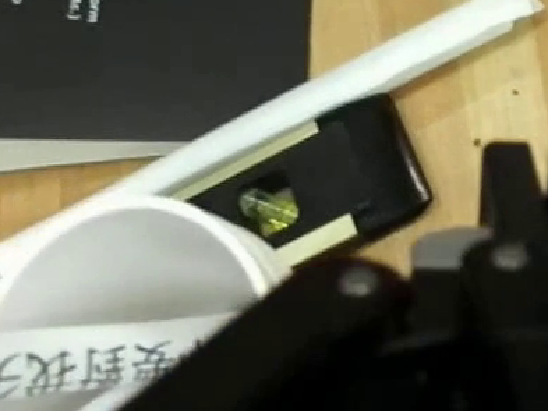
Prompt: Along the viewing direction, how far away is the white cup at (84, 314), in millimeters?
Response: Maybe 268 mm.

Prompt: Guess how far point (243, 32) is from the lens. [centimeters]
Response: The camera is 37.6 cm from point (243, 32).

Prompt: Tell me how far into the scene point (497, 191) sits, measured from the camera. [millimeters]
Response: 147 mm or so.

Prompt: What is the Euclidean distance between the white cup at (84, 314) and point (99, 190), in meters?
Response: Straight line: 0.137 m.

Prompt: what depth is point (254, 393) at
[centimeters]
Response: Roughly 10.2 cm from the viewpoint.

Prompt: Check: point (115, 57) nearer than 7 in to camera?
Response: no

